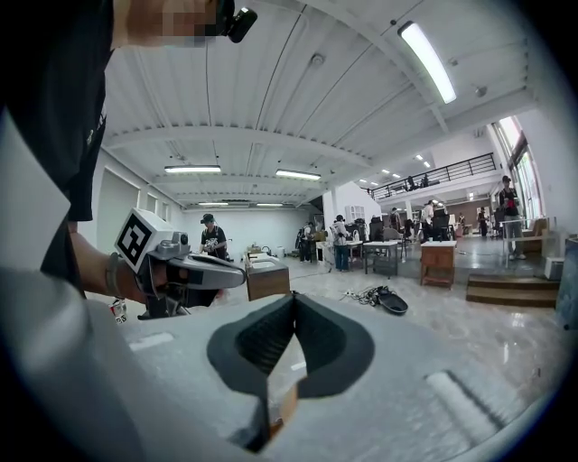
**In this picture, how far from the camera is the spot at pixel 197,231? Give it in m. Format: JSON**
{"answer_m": 4.62}

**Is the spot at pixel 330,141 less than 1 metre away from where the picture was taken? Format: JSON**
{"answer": false}

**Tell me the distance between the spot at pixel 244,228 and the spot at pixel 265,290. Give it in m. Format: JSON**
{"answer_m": 3.77}

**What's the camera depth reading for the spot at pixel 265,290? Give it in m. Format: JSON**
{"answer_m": 1.48}

